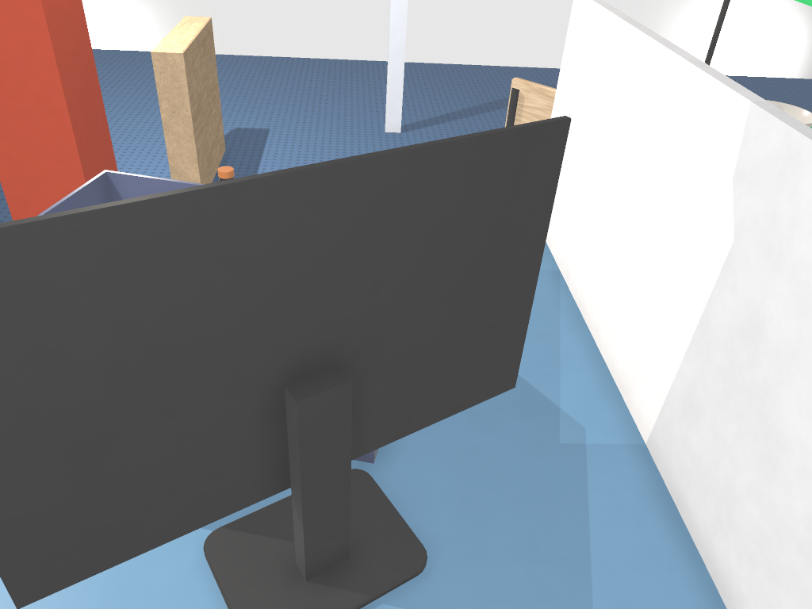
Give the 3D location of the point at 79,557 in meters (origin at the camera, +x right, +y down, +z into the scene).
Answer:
(-0.276, 0.214, 0.547)

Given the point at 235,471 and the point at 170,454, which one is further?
the point at 235,471

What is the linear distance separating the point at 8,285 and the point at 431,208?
323mm

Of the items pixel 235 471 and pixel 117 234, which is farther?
pixel 235 471

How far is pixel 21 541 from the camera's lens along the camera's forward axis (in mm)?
505

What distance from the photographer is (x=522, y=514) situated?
81.4cm

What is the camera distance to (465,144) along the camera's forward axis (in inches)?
21.61

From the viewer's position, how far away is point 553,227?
134.4cm

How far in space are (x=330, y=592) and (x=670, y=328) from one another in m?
0.538

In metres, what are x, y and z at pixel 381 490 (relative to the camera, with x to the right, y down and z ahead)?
(-0.031, 0.236, 0.820)

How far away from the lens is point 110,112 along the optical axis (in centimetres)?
397.1

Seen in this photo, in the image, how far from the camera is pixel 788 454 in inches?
24.65

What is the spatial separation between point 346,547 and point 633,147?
0.696 meters

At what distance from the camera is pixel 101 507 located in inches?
20.91

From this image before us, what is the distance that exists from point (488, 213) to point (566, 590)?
0.439 meters

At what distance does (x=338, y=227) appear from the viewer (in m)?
0.519

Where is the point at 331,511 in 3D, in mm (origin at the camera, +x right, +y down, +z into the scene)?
(-77, 214, 670)

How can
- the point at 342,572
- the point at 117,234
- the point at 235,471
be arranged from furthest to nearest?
the point at 342,572 > the point at 235,471 > the point at 117,234

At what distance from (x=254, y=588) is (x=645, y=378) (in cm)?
59.0

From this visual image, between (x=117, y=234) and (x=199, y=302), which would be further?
(x=199, y=302)

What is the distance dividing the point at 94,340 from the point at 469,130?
385.9 cm

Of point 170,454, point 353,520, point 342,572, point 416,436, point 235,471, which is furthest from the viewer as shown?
point 416,436

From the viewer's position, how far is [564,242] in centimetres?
127.9
